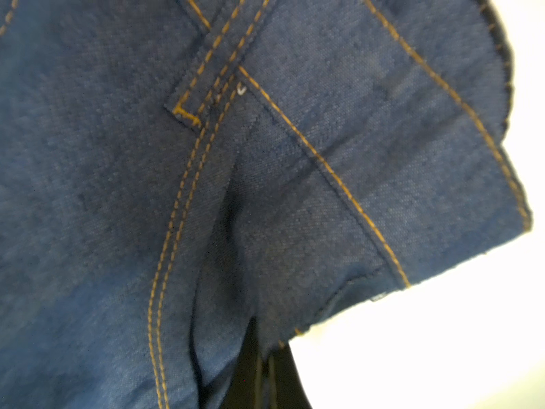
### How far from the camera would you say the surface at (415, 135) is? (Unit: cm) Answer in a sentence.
In this image, the depth of the surface at (415, 135) is roughly 7.9 cm.

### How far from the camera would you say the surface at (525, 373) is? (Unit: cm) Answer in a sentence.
In this image, the depth of the surface at (525, 373) is roughly 11.0 cm.

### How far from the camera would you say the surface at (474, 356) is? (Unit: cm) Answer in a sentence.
In this image, the depth of the surface at (474, 356) is roughly 11.0 cm.

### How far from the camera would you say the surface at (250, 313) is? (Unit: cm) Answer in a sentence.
In this image, the depth of the surface at (250, 313) is roughly 9.0 cm.

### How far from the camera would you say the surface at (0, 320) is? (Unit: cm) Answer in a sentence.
In this image, the depth of the surface at (0, 320) is roughly 8.6 cm.

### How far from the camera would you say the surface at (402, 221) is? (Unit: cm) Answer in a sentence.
In this image, the depth of the surface at (402, 221) is roughly 8.0 cm.

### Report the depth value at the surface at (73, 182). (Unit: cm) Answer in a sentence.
In this image, the depth of the surface at (73, 182) is roughly 8.2 cm.

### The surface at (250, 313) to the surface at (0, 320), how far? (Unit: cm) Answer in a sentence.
The distance separating the surface at (250, 313) and the surface at (0, 320) is roughly 9.7 cm.

